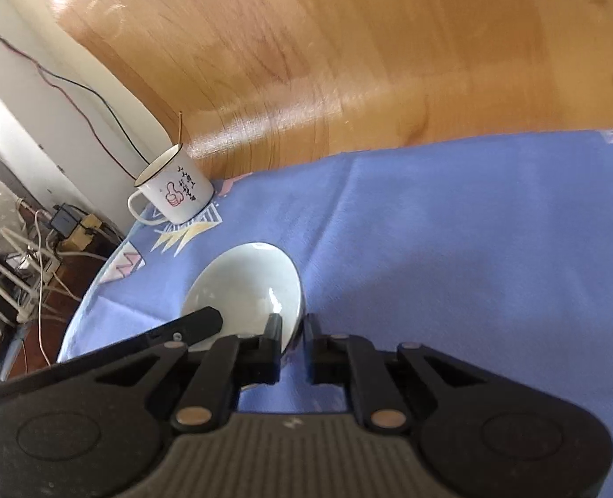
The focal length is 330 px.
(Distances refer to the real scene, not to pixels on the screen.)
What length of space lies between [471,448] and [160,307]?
35.1 cm

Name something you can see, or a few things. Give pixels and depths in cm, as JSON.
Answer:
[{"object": "bowl", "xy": [247, 289], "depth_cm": 18.1}]

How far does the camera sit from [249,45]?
34.9 cm

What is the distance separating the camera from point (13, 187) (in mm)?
677

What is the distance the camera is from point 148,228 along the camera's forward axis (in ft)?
1.604

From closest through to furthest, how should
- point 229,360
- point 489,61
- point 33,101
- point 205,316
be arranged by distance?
point 229,360 → point 205,316 → point 489,61 → point 33,101

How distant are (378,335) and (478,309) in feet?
0.212

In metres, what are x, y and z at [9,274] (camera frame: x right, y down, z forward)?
(-0.643, 0.061, 0.496)

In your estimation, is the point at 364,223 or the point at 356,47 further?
the point at 356,47

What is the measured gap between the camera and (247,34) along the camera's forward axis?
1.100ft

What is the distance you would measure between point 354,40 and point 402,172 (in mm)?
156

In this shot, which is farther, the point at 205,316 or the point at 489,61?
the point at 489,61

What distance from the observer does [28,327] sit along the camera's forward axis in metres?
0.494

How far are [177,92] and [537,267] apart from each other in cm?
52.0

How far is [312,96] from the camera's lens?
383 millimetres

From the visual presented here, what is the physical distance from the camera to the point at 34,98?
16.96 inches

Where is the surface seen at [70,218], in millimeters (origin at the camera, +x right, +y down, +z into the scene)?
(-489, -62, 556)

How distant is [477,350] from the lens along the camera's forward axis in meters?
0.160
